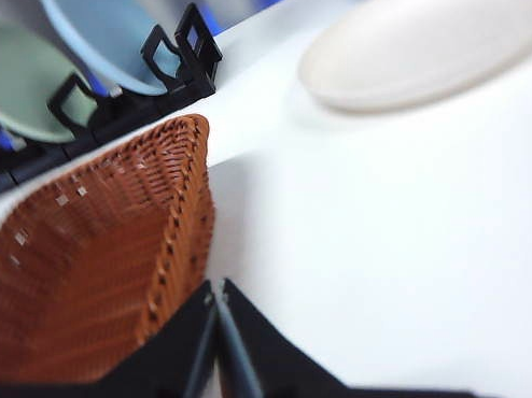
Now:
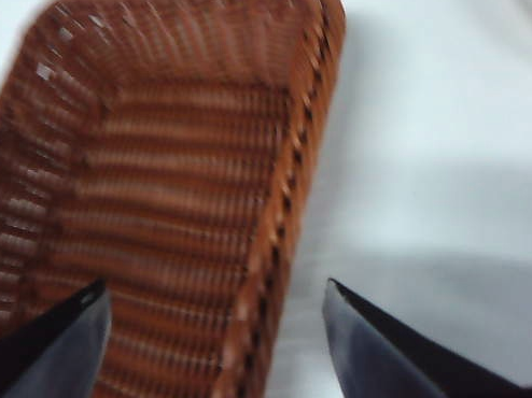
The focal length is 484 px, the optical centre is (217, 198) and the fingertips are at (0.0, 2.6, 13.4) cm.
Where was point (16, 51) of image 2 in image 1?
out of view
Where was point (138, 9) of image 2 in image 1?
[85, 176]
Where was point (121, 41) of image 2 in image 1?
[76, 209]
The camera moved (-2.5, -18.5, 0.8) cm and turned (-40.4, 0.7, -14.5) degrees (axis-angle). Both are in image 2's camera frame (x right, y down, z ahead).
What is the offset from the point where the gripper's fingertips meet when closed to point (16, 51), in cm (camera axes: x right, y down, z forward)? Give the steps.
In image 1: out of view, so can't triangulate
Depth ≈ 29.0 cm
Right of the camera = (x − centre x) × depth ÷ focal length = (16 − 217) × 29.0 ÷ 484 = -12.0 cm
Down from the camera = (y − centre y) × depth ÷ focal length = (51 − 198) × 29.0 ÷ 484 = -8.8 cm
From the fingertips = (right, down, depth) − fingertips = (-12.0, -8.8, 29.0) − (0.0, 2.6, 13.4) = (-12.0, -11.4, 15.6) cm
Is that point where the fingertips would close? no
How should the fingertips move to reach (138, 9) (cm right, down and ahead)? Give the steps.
In image 1: (85, 176)
Lens distortion: small
Without the rotation = (85, 176) rotated by (40.4, -0.7, 14.5) degrees = (94, -306)
Disparity in y = -306 − 9 = -315 px
Pixels from centre = -306 − 198 = -504 px
Depth = (focal length × move down − pixels from centre × move ahead) ÷ disparity = (484 × (-18.5) − (-504) × 0.8) ÷ (-315) = (-8954 − (-403.2)) ÷ (-315) = -8550.8 ÷ (-315) = 27.1 cm
Right of the camera = (x − centre x) × depth ÷ focal length = (138 − 217) × 27.1 ÷ 484 = -4.4 cm
Down from the camera = (y − centre y) × depth ÷ focal length = (9 − 198) × 27.1 ÷ 484 = -10.6 cm
From the fingertips = (right, down, depth) − fingertips = (-4.4, -10.6, 27.1) − (0.0, 2.6, 13.4) = (-4.4, -13.2, 13.7) cm
Is that point where the fingertips would close? no
